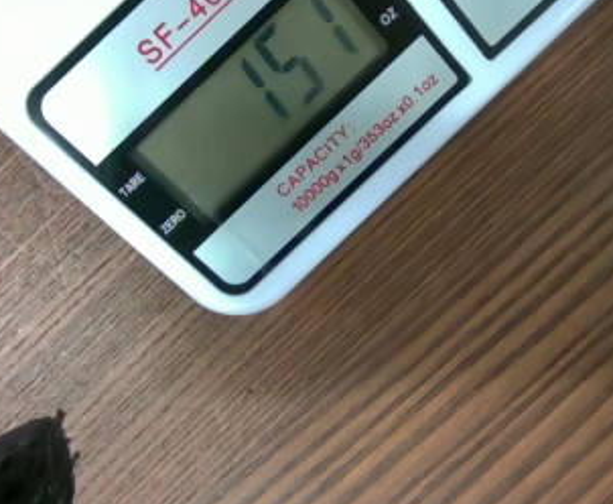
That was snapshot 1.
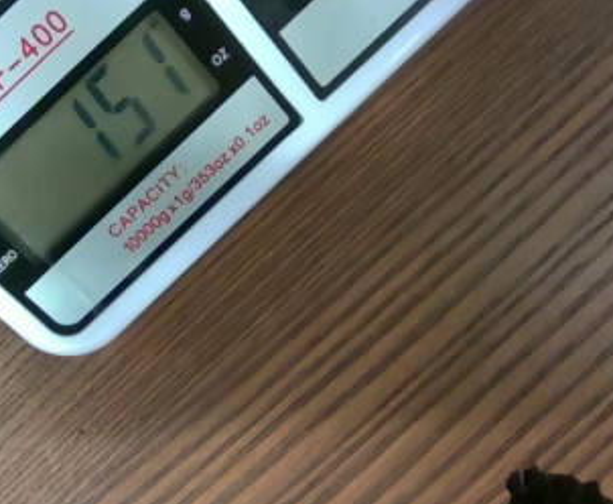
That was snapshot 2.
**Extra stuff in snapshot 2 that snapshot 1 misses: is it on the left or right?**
right

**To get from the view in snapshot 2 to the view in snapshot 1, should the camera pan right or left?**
left

